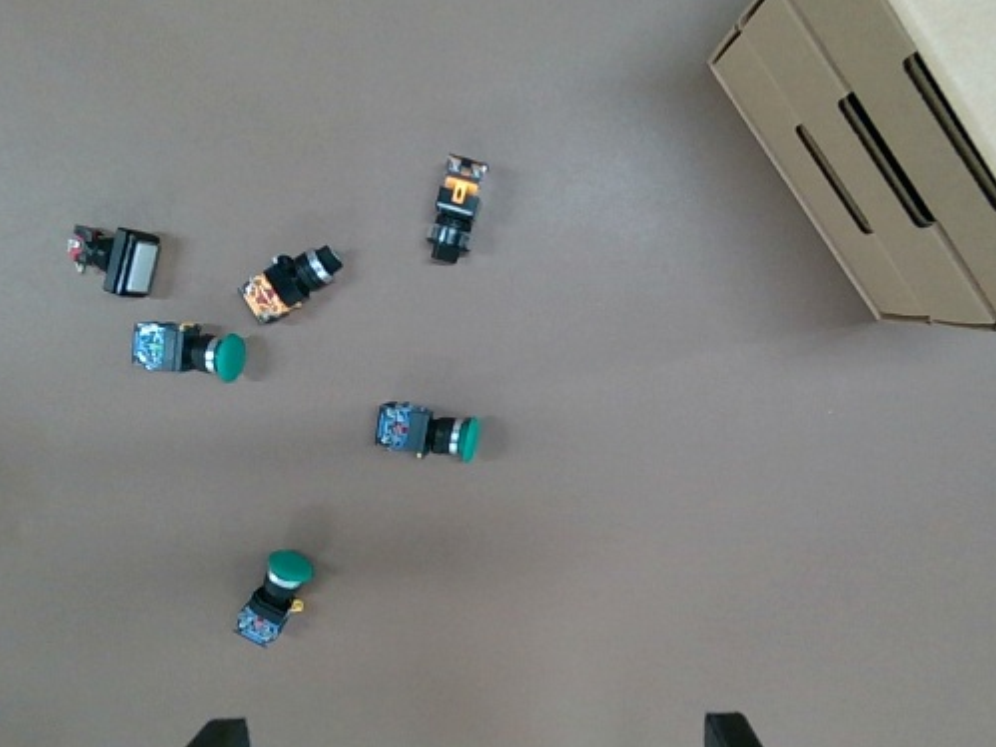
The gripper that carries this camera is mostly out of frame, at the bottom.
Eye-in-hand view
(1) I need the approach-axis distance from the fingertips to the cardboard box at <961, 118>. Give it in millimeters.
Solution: It's 211 mm.
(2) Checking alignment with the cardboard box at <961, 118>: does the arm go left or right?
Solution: I'd say right.
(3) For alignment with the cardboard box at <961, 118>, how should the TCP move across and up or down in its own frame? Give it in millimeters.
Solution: You'd move 212 mm to the right and 188 mm up.
